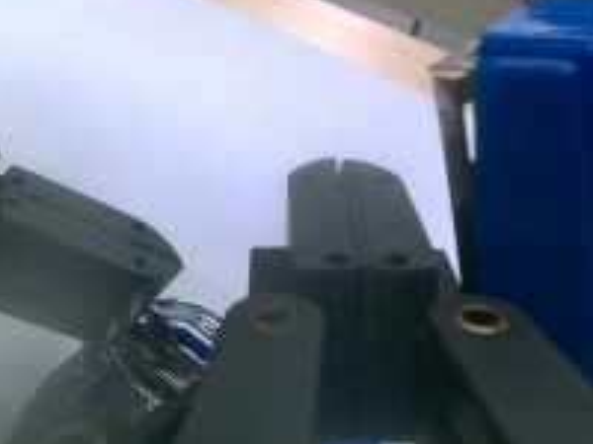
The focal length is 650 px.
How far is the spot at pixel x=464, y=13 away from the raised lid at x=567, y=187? Close to 1.391 metres.
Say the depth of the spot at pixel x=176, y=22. Approximately 0.318 metres.
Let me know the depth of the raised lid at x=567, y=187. Depth: 0.070 metres.
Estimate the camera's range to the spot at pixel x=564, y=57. It's about 0.068 metres away.
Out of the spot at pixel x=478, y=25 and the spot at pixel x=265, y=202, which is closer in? The spot at pixel x=265, y=202 is closer to the camera.
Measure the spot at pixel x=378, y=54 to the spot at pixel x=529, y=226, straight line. roughly 0.316 metres
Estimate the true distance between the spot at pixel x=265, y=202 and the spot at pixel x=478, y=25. Estimated: 1.259 metres.
